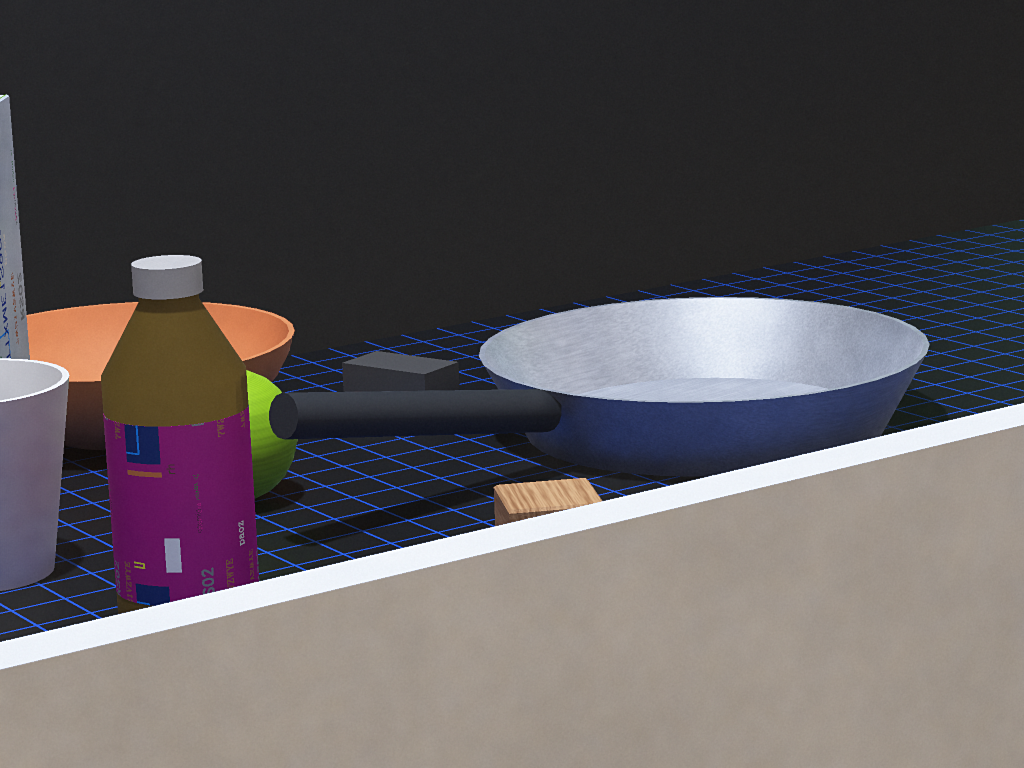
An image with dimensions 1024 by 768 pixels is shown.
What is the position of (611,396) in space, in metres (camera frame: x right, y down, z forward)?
(0.056, 0.007, 1.606)

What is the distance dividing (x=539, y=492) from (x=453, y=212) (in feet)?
2.596

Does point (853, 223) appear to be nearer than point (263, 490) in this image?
No

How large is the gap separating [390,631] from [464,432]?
608mm

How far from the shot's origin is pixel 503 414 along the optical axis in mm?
1431

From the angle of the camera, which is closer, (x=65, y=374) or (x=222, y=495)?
(x=222, y=495)

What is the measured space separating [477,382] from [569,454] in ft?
0.620

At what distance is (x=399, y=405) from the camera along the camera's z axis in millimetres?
1384

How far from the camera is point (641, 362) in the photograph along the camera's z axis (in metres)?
1.638

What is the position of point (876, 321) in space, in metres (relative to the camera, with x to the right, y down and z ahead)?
(0.202, -0.035, 1.594)

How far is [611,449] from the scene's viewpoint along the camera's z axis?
146.2 centimetres

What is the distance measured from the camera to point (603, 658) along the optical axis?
2.825 ft

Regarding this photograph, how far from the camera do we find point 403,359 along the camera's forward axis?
5.245ft

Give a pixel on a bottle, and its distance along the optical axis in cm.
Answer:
(177,445), 122.1 cm

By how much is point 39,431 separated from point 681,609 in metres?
0.506

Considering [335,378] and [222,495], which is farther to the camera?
[335,378]

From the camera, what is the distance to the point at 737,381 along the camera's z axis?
162.8 cm

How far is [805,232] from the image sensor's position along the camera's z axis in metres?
2.247
